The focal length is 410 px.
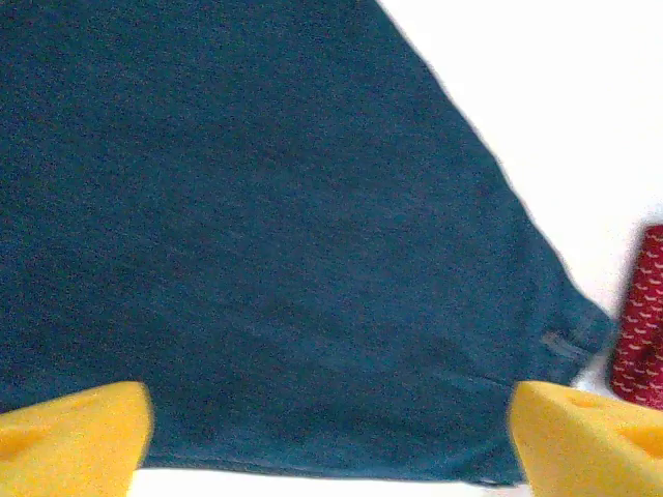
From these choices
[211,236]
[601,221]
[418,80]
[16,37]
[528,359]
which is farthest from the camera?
[601,221]

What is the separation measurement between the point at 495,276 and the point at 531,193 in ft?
0.256

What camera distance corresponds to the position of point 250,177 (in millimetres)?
196

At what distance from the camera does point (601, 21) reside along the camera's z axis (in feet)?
1.046

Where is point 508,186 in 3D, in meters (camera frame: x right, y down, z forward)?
(0.129, -0.045, 0.286)

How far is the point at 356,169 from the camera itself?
0.728 feet

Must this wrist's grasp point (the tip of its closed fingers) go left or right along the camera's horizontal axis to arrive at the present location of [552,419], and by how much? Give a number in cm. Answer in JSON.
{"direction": "right", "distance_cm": 4.3}

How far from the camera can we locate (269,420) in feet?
0.734

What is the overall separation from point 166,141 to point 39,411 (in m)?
0.127

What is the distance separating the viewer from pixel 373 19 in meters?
0.214

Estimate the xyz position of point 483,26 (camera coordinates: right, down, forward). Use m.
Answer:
(0.101, -0.144, 0.259)

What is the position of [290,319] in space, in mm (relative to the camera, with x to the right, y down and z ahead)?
(-19, 37, 220)

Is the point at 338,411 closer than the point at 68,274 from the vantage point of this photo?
No

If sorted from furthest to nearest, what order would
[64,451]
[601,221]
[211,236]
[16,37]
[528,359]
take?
[601,221]
[528,359]
[211,236]
[16,37]
[64,451]

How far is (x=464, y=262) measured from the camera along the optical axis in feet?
0.902

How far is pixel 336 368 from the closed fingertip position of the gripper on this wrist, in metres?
0.152

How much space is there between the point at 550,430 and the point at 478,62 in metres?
0.248

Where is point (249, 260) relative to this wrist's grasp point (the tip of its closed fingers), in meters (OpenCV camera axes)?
(-0.039, -0.030, 0.110)

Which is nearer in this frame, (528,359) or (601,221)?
(528,359)

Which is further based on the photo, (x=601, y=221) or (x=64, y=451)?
(x=601, y=221)

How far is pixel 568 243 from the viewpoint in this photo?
13.98 inches

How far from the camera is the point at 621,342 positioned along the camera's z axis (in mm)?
418

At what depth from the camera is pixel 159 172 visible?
17.6 centimetres

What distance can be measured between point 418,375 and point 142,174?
0.688 ft

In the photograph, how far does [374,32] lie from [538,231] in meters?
0.194

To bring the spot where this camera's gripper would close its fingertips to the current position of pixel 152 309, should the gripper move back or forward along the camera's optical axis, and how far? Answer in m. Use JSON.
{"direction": "forward", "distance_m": 0.092}
